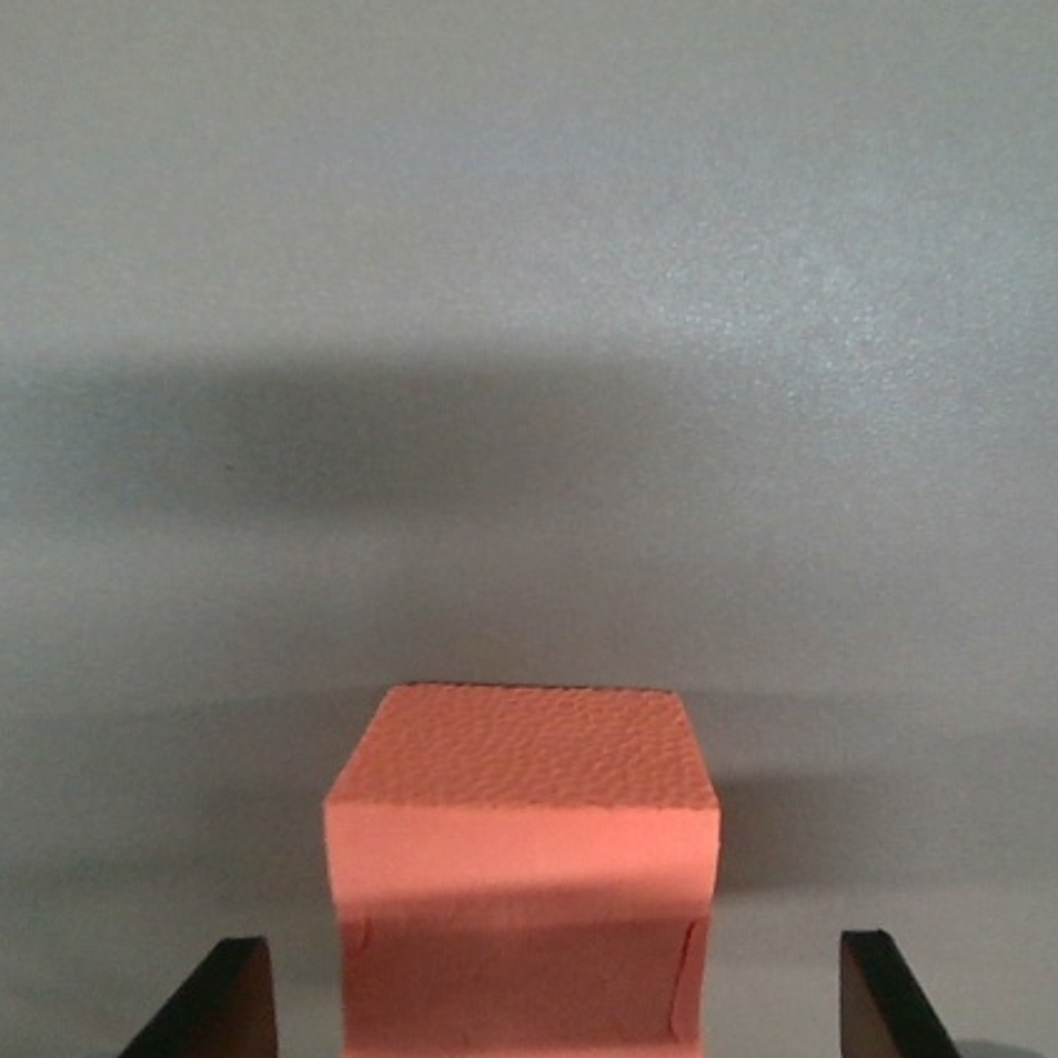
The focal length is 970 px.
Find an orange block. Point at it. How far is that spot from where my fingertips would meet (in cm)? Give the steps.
Where the fingertips would meet: pixel (559, 954), depth: about 16.4 cm
Orange block: pixel (525, 829), depth: about 14.4 cm
Ahead = object depth - fingertip depth = 14.4 - 16.4 = -2.0 cm
Right of the fingertips: about -0.4 cm
Down from the fingertips: about -2.6 cm
Distance = sqrt(ahead^2 + right^2 + down^2) = sqrt((-2.0)^2 + (-0.4)^2 + (-2.6)^2) = 3.3 cm
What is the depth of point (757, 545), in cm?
18.7
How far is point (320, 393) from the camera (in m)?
0.179
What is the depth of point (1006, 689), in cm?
19.5
